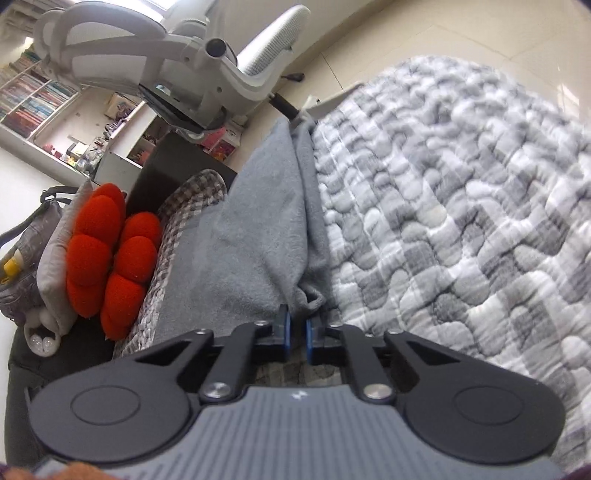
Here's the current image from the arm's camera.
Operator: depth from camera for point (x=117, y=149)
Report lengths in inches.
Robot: About 41.6 in
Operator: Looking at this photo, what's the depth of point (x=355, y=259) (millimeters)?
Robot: About 172 mm
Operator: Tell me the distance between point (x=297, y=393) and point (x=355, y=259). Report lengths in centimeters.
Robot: About 12.4 cm
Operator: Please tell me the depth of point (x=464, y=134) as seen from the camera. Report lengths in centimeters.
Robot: About 14.7 cm
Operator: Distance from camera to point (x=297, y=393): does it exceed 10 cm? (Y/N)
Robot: N
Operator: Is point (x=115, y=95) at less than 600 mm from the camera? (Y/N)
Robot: N
